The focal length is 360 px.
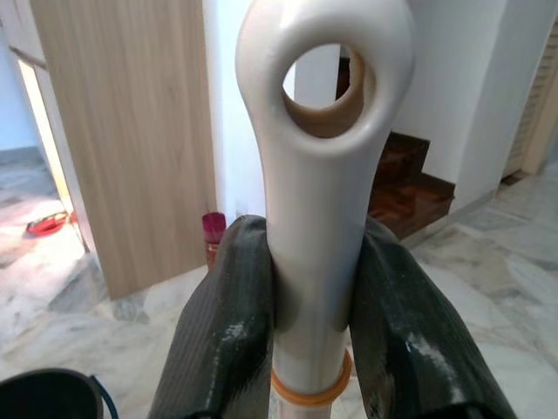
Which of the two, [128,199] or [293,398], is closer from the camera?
[293,398]

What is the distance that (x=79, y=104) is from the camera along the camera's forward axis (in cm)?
92.4

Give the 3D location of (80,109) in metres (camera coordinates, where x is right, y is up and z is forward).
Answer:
(-0.534, 0.260, 0.930)

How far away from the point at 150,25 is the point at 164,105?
8.33 inches

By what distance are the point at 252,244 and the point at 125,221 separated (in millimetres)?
1157

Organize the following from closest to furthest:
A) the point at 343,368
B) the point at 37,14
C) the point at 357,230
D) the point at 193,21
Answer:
the point at 357,230 < the point at 343,368 < the point at 37,14 < the point at 193,21

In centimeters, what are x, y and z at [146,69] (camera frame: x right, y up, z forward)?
(-38.3, 38.8, 98.6)

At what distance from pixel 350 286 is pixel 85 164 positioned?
3.541 feet

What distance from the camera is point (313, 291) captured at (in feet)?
0.247

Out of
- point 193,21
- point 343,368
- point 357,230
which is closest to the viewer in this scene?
point 357,230

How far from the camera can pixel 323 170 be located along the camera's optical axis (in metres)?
0.061

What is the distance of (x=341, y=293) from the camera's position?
7.8cm

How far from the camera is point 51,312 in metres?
1.148

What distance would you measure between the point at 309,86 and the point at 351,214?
82.3 cm

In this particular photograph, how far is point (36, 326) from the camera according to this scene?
1.090 meters

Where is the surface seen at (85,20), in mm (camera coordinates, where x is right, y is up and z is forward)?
(-487, 461, 868)

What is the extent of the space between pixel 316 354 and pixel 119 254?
1196 mm

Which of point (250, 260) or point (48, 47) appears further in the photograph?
point (48, 47)

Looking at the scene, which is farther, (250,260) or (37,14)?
(37,14)

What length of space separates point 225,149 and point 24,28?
630mm

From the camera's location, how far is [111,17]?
89.4cm

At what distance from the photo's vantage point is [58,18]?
841 mm

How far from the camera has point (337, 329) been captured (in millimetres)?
85
